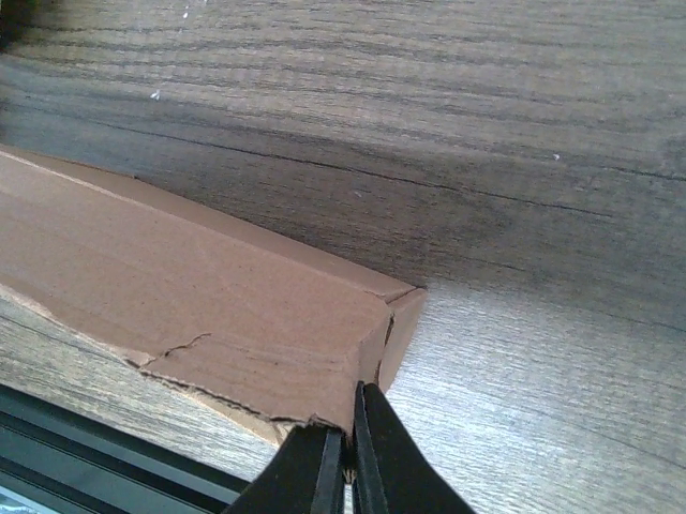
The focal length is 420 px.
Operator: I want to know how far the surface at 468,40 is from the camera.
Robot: 19.3 centimeters.
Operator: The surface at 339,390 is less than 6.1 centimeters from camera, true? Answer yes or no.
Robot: No.
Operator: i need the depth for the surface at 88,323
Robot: 9.3 centimeters.
